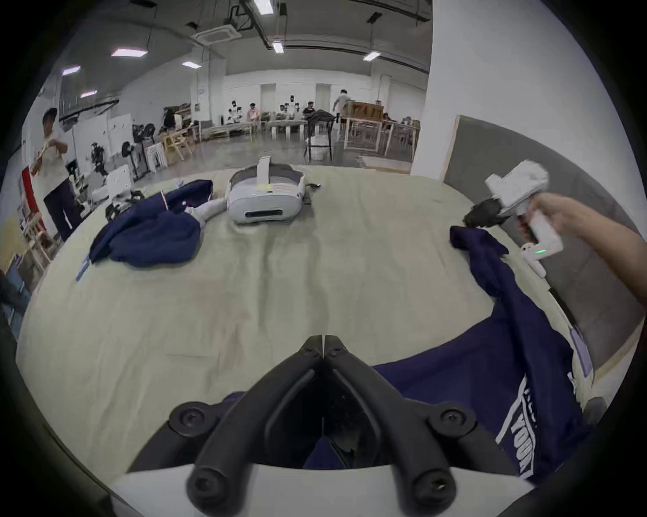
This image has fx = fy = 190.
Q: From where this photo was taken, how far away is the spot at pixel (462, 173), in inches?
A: 27.6
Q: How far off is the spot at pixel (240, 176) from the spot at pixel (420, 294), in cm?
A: 42.9
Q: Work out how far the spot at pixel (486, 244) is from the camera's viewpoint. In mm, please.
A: 333
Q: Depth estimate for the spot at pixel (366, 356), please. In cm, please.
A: 20.6
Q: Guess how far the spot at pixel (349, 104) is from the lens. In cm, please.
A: 308.4
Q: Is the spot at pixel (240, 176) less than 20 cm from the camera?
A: No.
